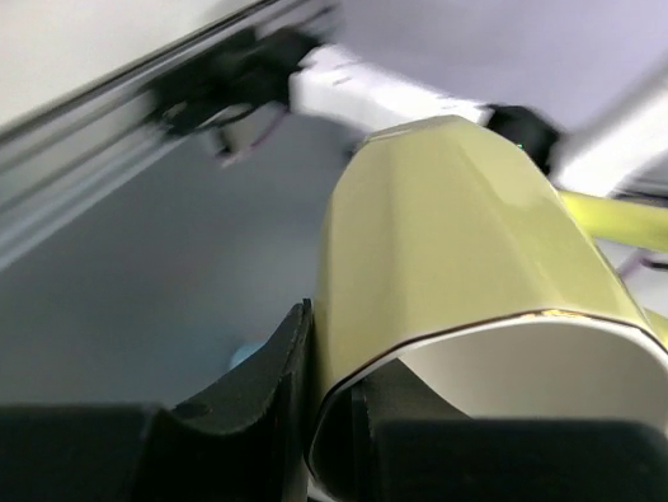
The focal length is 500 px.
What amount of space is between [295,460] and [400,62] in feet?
2.62

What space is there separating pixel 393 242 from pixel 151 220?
1.707 feet

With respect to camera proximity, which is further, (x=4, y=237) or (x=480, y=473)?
(x=4, y=237)

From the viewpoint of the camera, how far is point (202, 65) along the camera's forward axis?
0.58 metres

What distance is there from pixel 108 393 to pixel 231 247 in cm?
24.6

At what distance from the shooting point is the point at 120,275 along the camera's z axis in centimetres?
56.5

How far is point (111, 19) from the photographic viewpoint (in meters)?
0.51

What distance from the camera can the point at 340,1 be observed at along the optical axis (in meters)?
0.79

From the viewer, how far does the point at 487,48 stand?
72.5cm

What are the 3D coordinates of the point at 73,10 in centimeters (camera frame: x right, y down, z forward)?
(-24.4, -22.4, 47.3)

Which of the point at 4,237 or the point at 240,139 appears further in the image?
the point at 240,139

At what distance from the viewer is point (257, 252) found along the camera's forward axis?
0.77m

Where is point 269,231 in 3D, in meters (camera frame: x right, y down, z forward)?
(-0.100, -0.030, 0.785)

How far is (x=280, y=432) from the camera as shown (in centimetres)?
7.8

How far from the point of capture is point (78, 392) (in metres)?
0.55

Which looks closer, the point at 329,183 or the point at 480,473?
the point at 480,473

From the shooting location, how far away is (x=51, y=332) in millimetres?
508

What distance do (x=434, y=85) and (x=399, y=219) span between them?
739 millimetres

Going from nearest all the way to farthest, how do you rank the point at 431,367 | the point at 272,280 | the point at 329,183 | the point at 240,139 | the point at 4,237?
1. the point at 431,367
2. the point at 4,237
3. the point at 240,139
4. the point at 272,280
5. the point at 329,183

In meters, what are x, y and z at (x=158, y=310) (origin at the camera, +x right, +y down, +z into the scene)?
(-0.217, 0.074, 0.621)

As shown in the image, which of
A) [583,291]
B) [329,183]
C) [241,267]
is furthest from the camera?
[329,183]

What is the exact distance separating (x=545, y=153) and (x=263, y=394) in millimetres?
478

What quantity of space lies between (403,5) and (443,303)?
2.483 feet
